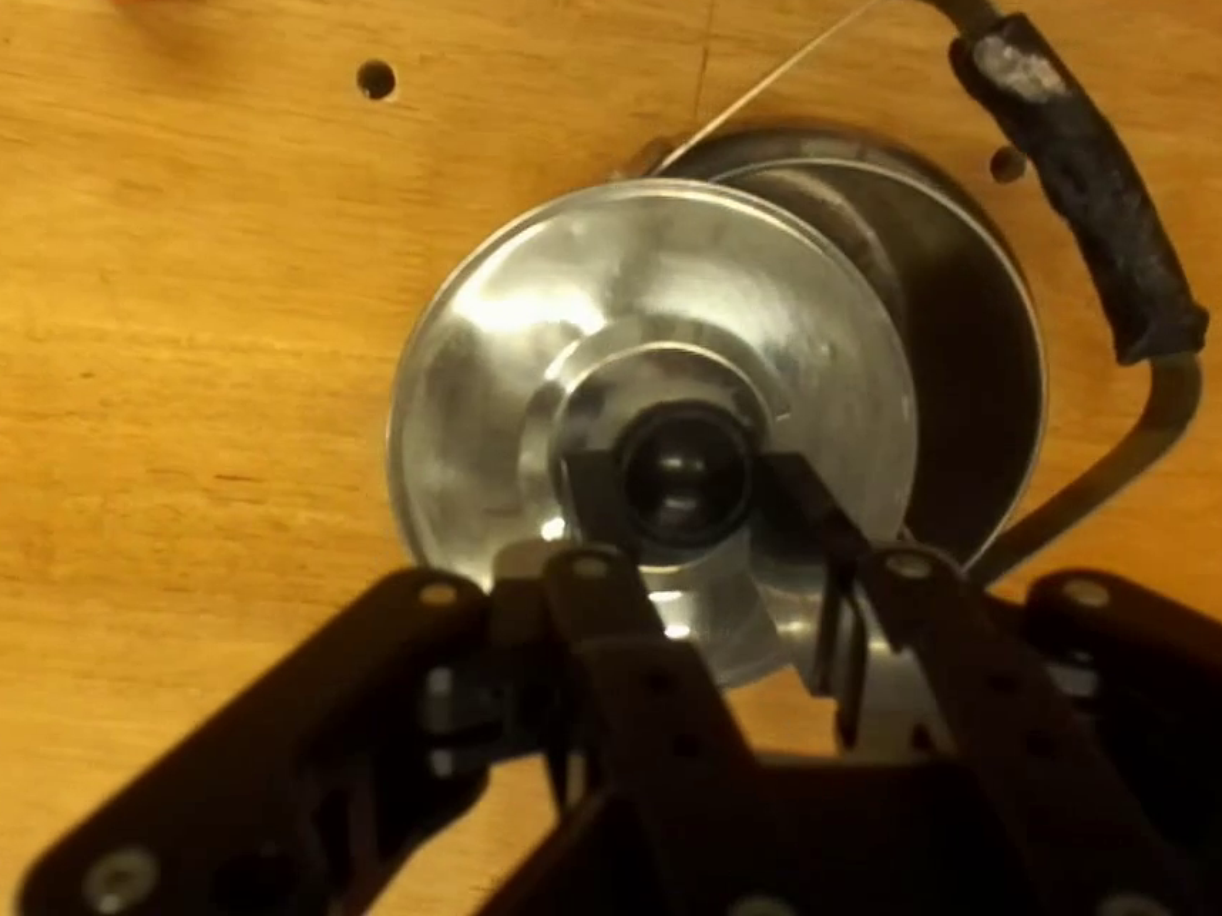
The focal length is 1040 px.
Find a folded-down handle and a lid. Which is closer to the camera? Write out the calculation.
Folded-down handle: at (1078, 184), depth ~ 19.7 cm
Lid: at (503, 361), depth ~ 17.5 cm
Depths: 17.5 < 19.7
Closer: lid
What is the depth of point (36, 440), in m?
0.281
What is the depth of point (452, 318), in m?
0.175
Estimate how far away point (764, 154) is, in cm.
20.6
